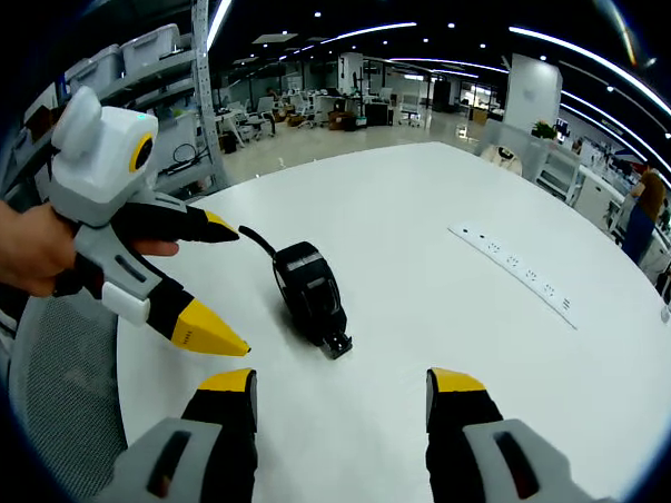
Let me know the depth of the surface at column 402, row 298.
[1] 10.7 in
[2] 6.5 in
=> [1]
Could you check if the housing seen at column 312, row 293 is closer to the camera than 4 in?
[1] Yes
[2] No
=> [2]
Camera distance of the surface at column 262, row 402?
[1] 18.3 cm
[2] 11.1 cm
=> [1]
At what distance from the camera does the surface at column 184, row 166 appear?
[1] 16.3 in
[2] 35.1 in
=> [2]
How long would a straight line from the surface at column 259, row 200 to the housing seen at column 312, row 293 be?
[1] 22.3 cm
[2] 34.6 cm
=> [2]
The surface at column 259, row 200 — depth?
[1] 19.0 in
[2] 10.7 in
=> [1]
